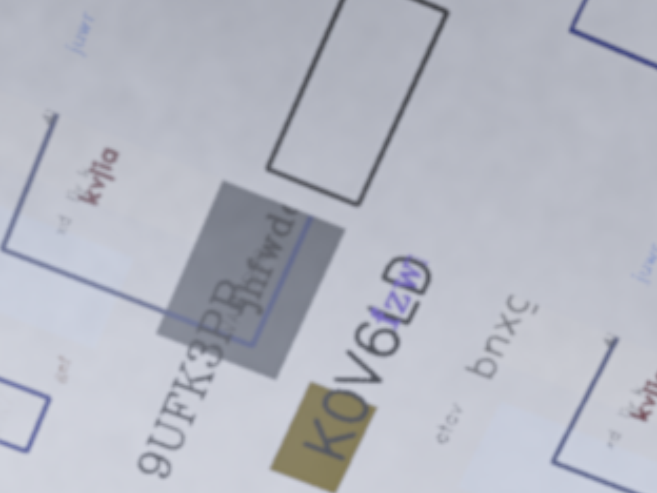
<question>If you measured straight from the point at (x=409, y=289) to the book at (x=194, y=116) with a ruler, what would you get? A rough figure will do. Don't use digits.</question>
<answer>twenty-five millimetres</answer>
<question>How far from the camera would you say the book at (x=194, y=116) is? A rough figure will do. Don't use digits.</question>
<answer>one hundred twenty millimetres</answer>
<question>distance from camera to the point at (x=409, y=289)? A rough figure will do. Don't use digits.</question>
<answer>one hundred twenty-seven millimetres</answer>
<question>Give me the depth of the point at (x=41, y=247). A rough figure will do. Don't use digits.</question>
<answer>one hundred twenty-two millimetres</answer>
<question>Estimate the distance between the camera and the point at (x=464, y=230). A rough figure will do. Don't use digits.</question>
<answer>one hundred twenty-six millimetres</answer>
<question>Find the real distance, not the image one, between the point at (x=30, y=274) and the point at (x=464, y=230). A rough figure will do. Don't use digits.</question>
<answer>thirty-nine millimetres</answer>
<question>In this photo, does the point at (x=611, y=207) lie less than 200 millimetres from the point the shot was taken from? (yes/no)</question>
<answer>yes</answer>
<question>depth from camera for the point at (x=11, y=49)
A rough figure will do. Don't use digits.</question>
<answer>one hundred sixteen millimetres</answer>
